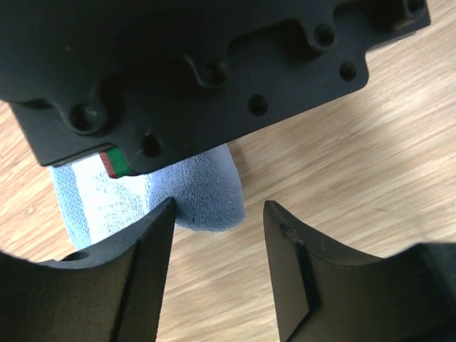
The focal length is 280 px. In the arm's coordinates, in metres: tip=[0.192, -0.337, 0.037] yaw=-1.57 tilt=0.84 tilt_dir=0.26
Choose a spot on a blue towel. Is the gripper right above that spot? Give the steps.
Blue towel: at (98, 204)
Where the gripper would land: (222, 206)
Error right in the image ~ -0.088 m
Error up in the image ~ -0.005 m
Image right, in the arm's axes = (cos(yaw), sin(yaw)) = (cos(-1.57), sin(-1.57)) = (0.001, -1.000)
Image up, in the arm's axes = (-sin(yaw), cos(yaw)) = (1.000, 0.001)
Move = error right * image right + error up * image up = -0.088 * (0.001, -1.000) + (-0.005) * (1.000, 0.001) = (-0.005, 0.088) m
Target = tip + move = (0.192, -0.337) + (-0.005, 0.088) = (0.187, -0.249) m
Distance to move = sqrt((-0.005)**2 + 0.088**2) = 0.088 m
Lined up (within 0.02 m)? 0.088 >= 0.02, so no
